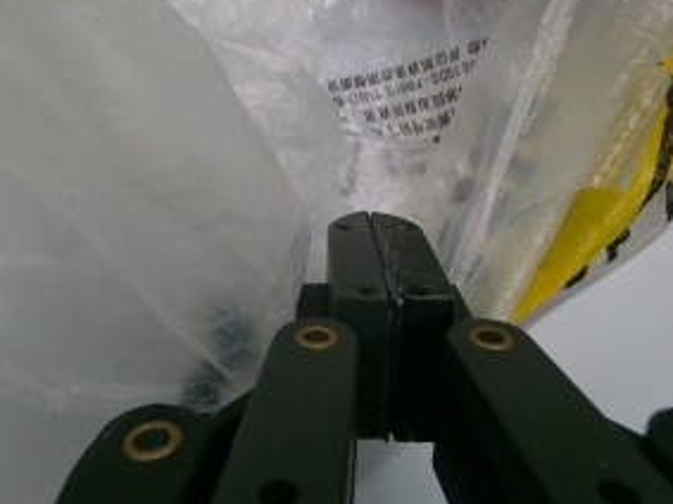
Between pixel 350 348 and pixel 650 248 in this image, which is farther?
pixel 650 248

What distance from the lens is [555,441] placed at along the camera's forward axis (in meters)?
0.055

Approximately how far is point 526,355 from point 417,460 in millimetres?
41

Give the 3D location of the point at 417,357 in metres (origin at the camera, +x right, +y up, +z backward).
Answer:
(0.012, -0.016, -0.080)

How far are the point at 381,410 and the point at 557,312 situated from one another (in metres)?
0.062

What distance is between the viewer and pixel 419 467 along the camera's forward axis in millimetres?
100

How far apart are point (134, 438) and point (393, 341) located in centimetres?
3.9

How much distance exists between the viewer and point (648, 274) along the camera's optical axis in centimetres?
13.4

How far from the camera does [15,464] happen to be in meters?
0.100

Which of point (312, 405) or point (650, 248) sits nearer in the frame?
point (312, 405)

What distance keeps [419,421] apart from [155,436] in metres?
0.042

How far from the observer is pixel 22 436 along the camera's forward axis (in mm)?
93

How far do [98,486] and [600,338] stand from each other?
0.370 feet

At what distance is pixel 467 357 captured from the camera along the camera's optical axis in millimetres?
69

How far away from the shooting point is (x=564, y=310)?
0.408ft

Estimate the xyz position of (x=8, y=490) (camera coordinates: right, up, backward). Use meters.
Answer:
(-0.064, -0.047, -0.098)

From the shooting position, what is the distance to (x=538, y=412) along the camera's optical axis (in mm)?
59

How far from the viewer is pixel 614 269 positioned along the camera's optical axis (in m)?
0.132

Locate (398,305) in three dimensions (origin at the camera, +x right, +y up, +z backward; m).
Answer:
(0.009, -0.008, -0.079)

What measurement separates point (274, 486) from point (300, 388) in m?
0.014
